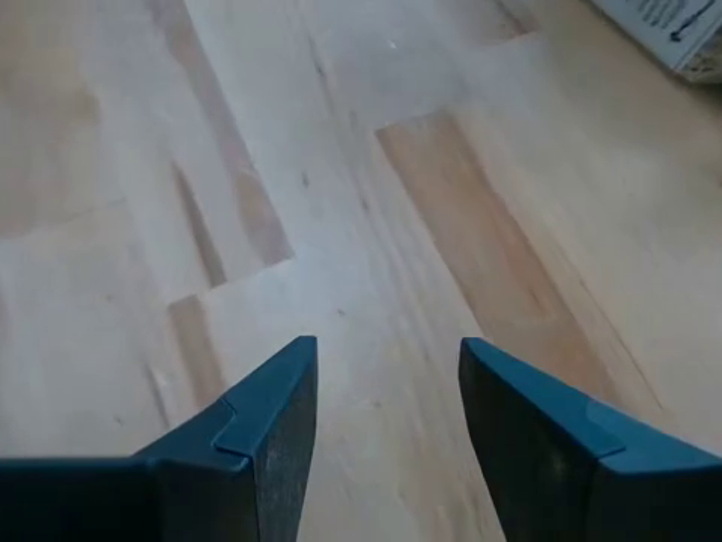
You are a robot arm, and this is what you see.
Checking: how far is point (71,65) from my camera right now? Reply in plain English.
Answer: I'd say 178 mm.
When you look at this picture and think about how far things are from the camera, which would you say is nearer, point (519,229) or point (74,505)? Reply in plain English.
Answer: It's point (74,505).
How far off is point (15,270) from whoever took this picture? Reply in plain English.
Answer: I'd estimate 148 mm.
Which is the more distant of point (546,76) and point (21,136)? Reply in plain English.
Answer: Point (546,76) is deeper.
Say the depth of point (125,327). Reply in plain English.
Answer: Roughly 144 mm.
